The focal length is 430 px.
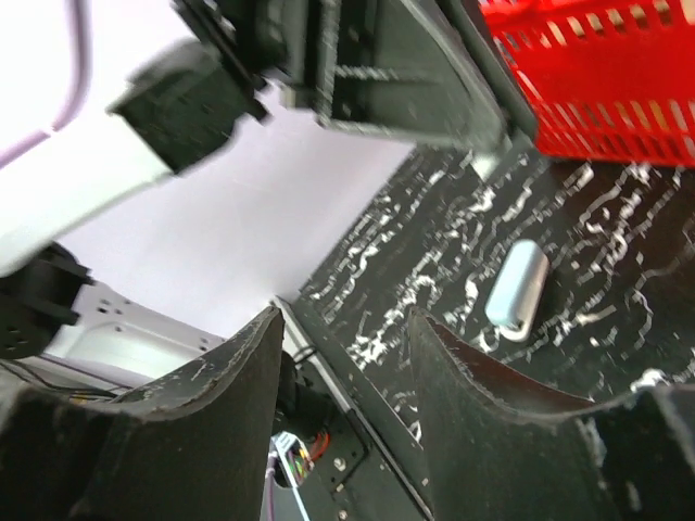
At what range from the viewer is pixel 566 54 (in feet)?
1.201

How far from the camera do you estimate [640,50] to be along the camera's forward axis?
1.054 ft

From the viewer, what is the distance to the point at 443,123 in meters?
0.157

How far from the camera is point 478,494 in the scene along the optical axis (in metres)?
0.073

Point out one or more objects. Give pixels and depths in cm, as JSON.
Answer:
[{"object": "stapler", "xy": [516, 287], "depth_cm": 43.3}, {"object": "basket", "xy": [608, 76], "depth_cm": 36.3}]

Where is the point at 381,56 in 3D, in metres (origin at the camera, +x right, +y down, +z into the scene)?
(0.012, -0.087, 0.176)

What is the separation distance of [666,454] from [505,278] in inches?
17.17

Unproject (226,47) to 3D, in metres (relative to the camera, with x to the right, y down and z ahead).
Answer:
(-0.071, -0.123, 0.238)

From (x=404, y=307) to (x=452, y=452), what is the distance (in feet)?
1.659

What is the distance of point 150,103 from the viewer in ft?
0.809

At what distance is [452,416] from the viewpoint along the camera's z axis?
3.43 inches

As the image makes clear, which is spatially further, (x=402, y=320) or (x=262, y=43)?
(x=402, y=320)

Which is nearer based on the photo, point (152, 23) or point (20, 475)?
point (20, 475)

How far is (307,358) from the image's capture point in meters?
0.667

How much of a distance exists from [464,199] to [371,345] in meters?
0.251

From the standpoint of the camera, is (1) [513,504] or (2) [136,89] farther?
(2) [136,89]

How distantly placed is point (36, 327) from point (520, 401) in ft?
1.283

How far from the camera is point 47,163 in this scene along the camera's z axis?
273 millimetres
